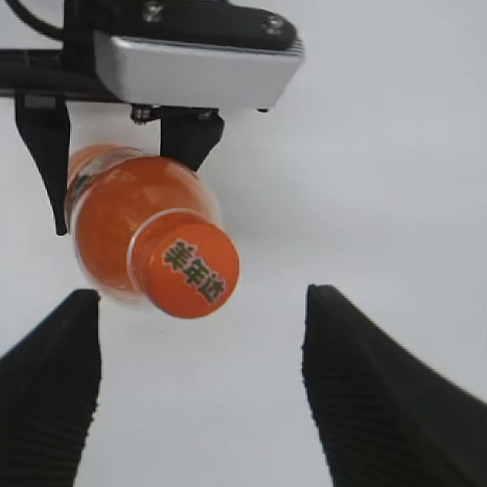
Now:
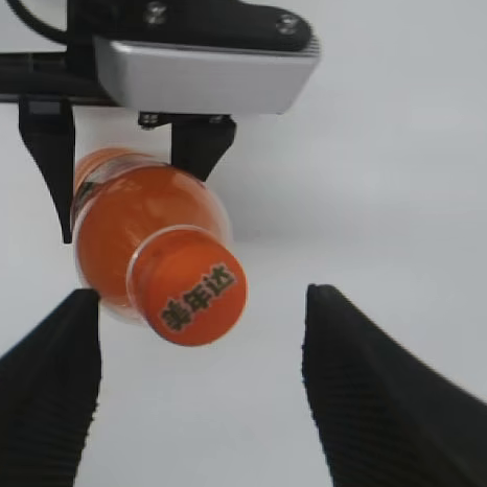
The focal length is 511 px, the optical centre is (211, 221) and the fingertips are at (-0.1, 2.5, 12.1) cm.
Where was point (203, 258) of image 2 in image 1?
[197, 237]
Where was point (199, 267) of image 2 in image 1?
[194, 244]
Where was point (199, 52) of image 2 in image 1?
[192, 49]
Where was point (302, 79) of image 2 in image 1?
[287, 76]
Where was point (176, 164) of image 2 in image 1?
[167, 156]
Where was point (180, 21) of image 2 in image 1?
[175, 20]
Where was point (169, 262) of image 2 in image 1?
[165, 241]
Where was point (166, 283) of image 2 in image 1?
[164, 260]
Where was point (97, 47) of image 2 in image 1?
[97, 42]
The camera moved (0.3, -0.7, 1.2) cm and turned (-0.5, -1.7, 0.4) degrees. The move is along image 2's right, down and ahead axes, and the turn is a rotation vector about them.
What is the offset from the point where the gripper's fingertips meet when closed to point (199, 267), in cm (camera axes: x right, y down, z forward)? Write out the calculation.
Match in image 1: (194, 244)
Lens distortion: small
Corrected for the turn = (194, 244) rotated by (0.5, 1.7, -0.4) degrees = (209, 240)
Shift in y = 240 - 267 = -27 px
Pixels from centre = 240 - 221 = 19 px
Depth = (focal length * move down - pixels from centre * move ahead) / shift = (511 * (-0.7) - 19 * 1.2) / (-27) = (-357.7 - 22.8) / (-27) = -380.5 / (-27) = 14.1 cm
Right of the camera = (x - centre x) * depth / focal length = (199 - 211) * 14.1 / 511 = -0.3 cm
Down from the camera = (y - centre y) * depth / focal length = (267 - 221) * 14.1 / 511 = 1.3 cm
Offset = (right, down, depth) - fingertips = (-0.3, 1.3, 14.1) - (-0.1, 2.5, 12.1) = (-0.2, -1.2, 2.0) cm
Is that point where the fingertips would close? no
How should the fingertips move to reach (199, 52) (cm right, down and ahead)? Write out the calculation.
Match in image 1: (192, 49)
Lens distortion: small
Corrected for the turn = (192, 49) rotated by (0.5, 1.7, -0.4) degrees = (206, 44)
Shift in y = 44 - 52 = -8 px, too small to triangulate
Depth by eye ~ 16.2 cm
Right of the camera = (x - centre x) * depth / focal length = (199 - 211) * 16.2 / 511 = -0.4 cm
Down from the camera = (y - centre y) * depth / focal length = (52 - 221) * 16.2 / 511 = -5.4 cm
Offset = (right, down, depth) - fingertips = (-0.4, -5.4, 16.2) - (-0.1, 2.5, 12.1) = (-0.3, -7.9, 4.1) cm
Is that point where the fingertips would close? no
